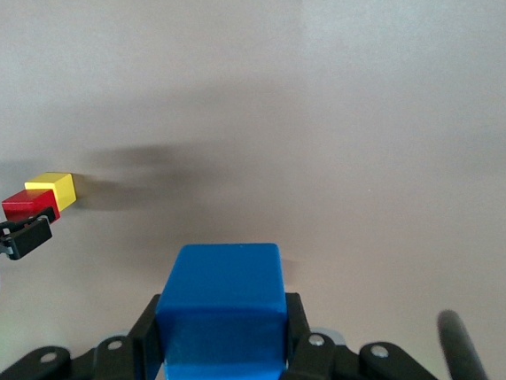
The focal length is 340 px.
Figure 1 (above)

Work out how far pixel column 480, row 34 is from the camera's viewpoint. around 436 millimeters
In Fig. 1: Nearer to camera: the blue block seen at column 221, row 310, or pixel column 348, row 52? the blue block seen at column 221, row 310
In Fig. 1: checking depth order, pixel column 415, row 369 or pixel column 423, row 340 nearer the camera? pixel column 415, row 369
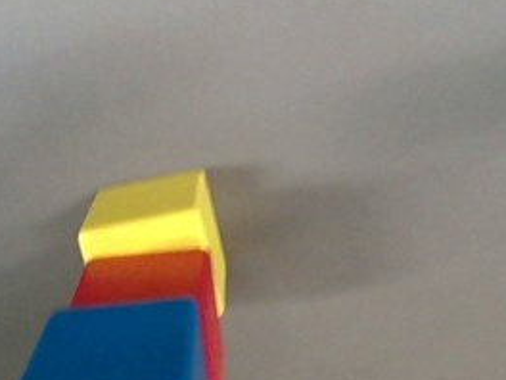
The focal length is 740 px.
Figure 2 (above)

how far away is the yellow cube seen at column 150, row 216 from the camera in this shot around 292 millimeters
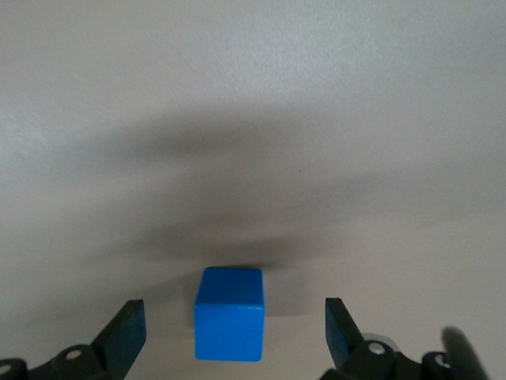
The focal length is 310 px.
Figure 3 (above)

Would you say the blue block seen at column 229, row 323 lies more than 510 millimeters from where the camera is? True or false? false
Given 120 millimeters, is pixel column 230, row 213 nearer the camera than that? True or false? false
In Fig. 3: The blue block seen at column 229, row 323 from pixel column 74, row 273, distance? around 144 millimeters
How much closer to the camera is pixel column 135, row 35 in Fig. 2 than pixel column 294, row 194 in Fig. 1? 231 millimeters
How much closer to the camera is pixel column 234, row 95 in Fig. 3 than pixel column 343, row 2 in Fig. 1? 219 millimeters
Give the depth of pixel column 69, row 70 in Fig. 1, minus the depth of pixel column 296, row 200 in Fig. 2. 159 millimeters
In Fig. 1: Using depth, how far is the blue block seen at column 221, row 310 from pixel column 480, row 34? around 497 millimeters
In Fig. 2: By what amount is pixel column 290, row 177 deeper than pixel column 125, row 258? around 49 millimeters
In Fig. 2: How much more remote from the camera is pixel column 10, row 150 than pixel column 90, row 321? around 86 millimeters
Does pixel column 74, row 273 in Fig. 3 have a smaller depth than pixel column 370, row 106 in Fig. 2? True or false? true
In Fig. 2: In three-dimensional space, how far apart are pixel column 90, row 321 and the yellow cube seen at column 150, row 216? around 61 millimeters
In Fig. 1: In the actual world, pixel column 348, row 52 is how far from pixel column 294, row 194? around 219 millimeters
